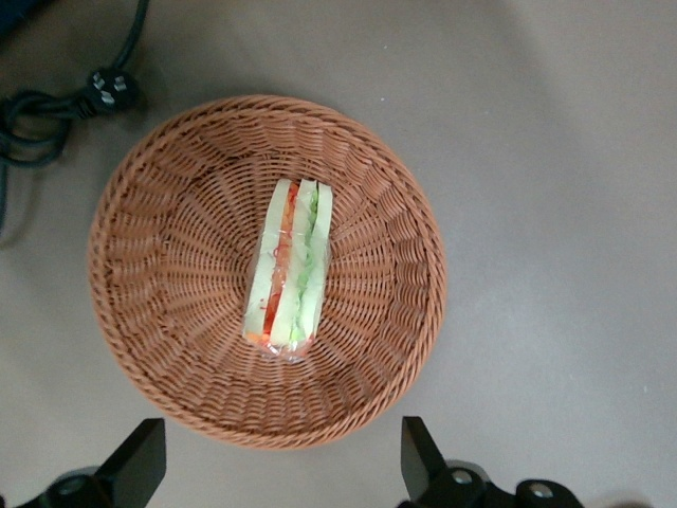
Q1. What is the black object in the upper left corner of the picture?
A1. It is a coiled black cable with a plug.

Q2. What depth does the camera see the point at (284, 224) at?
A2. The point at (284, 224) sits about 31.4cm away.

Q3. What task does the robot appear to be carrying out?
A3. The robot appears to be picking up a wrapped item from a container or placing it there.

Q4. how far is the point at (593, 469) from the point at (502, 372) in real life
A4. It comes to 14.2cm.

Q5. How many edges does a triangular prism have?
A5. A triangular prism has nine edges.

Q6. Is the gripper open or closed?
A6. The gripper is open, as its two jaws are spread well apart.

Q7. Please determine how far apart the point at (638, 60) and the basket seen at (147, 191) are.
A7. Roughly 43.3cm in a straight line.

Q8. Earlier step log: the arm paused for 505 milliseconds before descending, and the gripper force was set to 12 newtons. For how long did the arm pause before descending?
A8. 505 milliseconds

